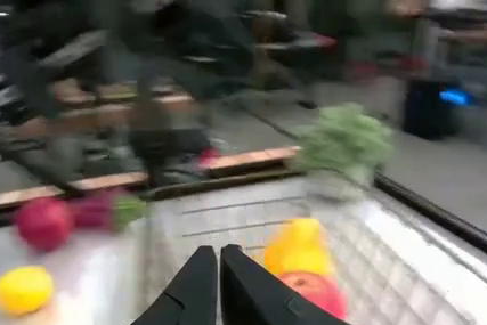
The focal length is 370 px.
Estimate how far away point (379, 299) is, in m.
0.388
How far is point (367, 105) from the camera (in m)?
3.652
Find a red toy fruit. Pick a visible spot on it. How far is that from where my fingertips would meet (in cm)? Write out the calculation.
Where the fingertips would meet: pixel (225, 265), depth: about 10.9 cm
Red toy fruit: pixel (43, 218), depth: about 53.3 cm
Ahead = object depth - fingertip depth = 53.3 - 10.9 = 42.4 cm
Right of the fingertips: about -22.0 cm
Down from the fingertips: about 0.5 cm
Total distance = sqrt(ahead^2 + right^2 + down^2) = sqrt(42.4^2 + (-22.0)^2 + 0.5^2) = 47.8 cm
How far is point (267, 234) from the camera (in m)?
0.533
